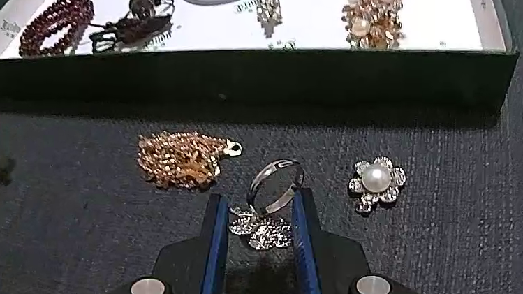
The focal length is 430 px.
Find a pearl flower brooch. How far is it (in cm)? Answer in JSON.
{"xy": [377, 182], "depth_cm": 15.1}
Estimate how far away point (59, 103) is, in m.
0.23
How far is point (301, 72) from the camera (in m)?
0.17
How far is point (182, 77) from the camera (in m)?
0.19
